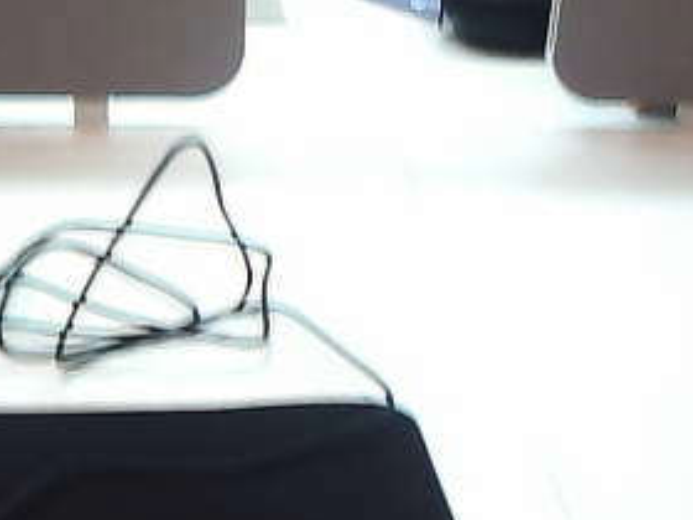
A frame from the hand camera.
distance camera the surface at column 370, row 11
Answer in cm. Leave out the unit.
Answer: 106.6
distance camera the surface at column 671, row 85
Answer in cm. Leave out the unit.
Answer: 76.3
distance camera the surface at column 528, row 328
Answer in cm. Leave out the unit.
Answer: 52.8
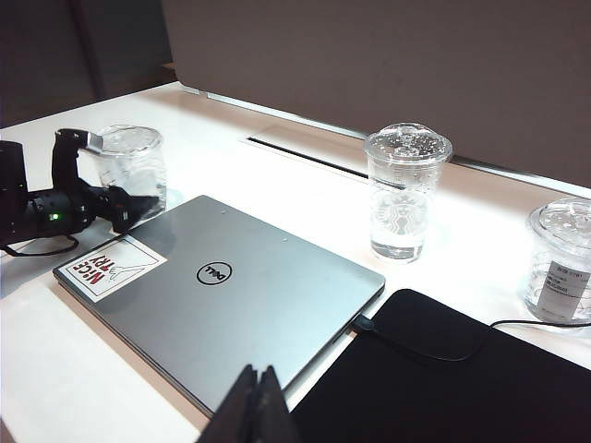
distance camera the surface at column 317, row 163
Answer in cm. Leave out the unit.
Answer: 77.4
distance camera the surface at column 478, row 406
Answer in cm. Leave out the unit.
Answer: 34.6
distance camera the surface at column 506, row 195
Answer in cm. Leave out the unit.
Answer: 65.6
